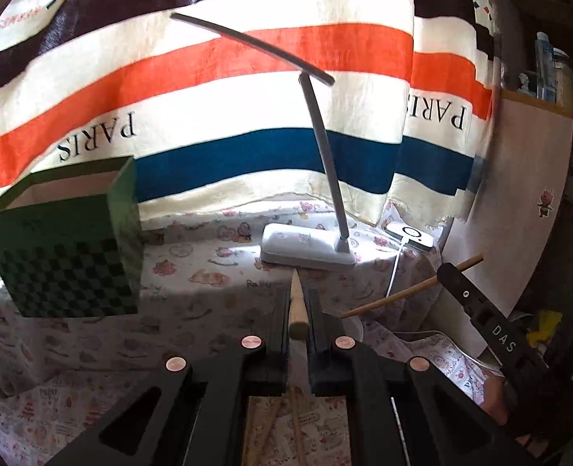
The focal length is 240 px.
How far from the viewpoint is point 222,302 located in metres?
0.275

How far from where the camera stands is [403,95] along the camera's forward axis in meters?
0.226

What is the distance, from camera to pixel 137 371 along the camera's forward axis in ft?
0.878

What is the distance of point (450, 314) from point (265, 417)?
0.412 meters

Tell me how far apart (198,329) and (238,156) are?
234 millimetres

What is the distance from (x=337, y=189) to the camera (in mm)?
296

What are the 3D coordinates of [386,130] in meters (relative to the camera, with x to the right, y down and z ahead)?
(0.114, -0.118, 0.243)

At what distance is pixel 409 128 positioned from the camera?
1.024 ft

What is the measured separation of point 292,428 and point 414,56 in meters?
0.546

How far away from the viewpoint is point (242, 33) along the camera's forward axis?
208mm

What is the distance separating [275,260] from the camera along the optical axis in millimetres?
316

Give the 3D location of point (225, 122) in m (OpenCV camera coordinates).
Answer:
(-0.080, -0.143, 0.286)

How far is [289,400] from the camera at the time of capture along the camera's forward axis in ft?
0.912

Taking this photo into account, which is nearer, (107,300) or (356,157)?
(107,300)

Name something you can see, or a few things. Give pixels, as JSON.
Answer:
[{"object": "thin light wooden chopstick", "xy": [296, 308]}]

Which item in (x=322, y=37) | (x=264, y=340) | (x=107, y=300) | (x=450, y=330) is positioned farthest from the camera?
(x=450, y=330)

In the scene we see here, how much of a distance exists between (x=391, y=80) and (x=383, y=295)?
0.359 meters

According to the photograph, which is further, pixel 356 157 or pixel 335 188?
pixel 335 188
